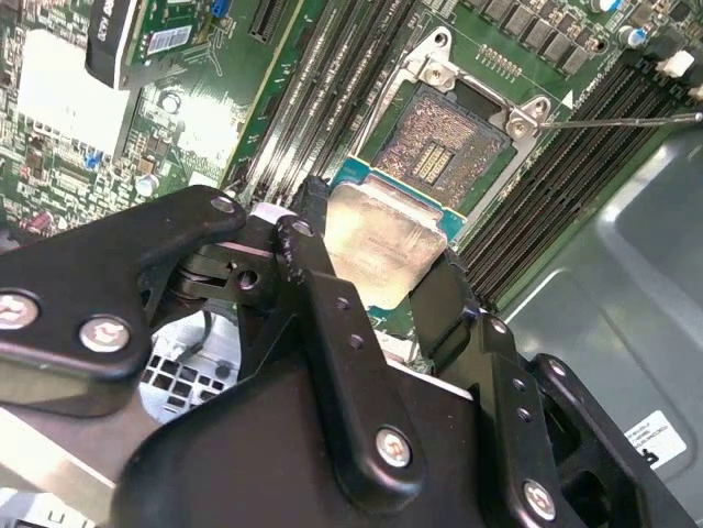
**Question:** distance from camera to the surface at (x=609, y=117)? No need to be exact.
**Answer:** 20 centimetres

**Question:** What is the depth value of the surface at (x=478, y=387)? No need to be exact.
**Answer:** 10 centimetres

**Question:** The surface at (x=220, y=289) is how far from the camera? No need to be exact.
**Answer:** 10 centimetres

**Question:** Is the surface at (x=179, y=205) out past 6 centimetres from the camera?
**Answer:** yep

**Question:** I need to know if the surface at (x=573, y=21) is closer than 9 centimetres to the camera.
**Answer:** nope

